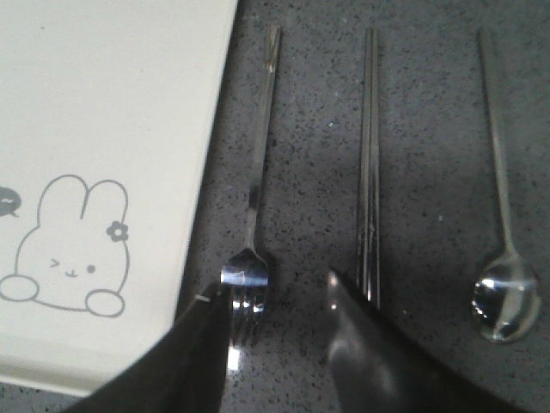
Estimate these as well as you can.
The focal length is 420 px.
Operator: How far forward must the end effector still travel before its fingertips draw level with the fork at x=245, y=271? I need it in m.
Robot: About 0.094 metres
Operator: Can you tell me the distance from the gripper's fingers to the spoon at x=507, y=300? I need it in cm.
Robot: About 17.3 centimetres
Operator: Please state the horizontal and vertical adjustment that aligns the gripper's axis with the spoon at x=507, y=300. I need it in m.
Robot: Right: 0.124 metres and down: 0.064 metres
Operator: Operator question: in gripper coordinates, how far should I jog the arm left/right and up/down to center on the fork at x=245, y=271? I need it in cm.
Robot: Left: 1.8 centimetres and down: 4.2 centimetres
